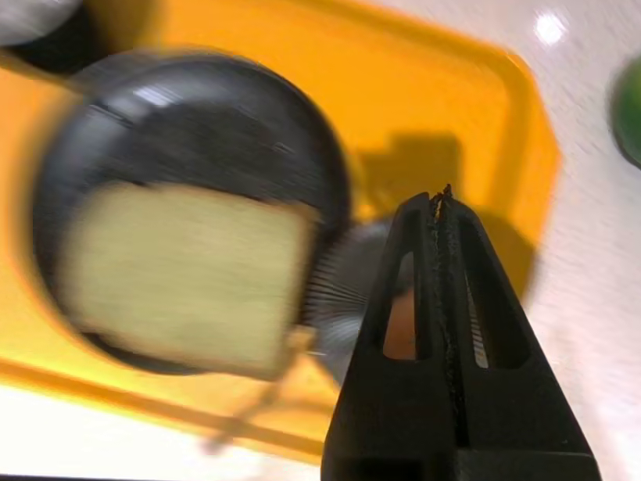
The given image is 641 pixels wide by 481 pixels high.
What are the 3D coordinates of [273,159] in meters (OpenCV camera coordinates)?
(-0.029, -0.052, 0.331)

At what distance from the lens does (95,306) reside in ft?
1.02

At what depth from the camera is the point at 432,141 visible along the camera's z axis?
0.35m

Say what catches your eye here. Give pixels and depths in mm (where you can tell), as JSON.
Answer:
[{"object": "bread", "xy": [184, 275], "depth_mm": 310}, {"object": "bowl", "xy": [345, 282]}]

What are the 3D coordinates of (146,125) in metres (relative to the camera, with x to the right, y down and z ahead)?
(-0.108, -0.073, 0.335)

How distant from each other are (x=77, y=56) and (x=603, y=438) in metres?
0.42

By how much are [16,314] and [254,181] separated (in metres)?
0.17

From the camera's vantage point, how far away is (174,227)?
0.31 metres

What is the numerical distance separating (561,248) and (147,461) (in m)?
0.31

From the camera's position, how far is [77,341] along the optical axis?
1.108 ft

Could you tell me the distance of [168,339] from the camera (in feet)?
1.00

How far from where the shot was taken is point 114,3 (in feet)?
1.15

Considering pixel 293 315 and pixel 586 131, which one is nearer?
pixel 293 315

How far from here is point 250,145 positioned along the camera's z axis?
0.33m

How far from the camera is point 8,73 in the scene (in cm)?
34.6

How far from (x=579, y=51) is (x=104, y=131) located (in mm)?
331
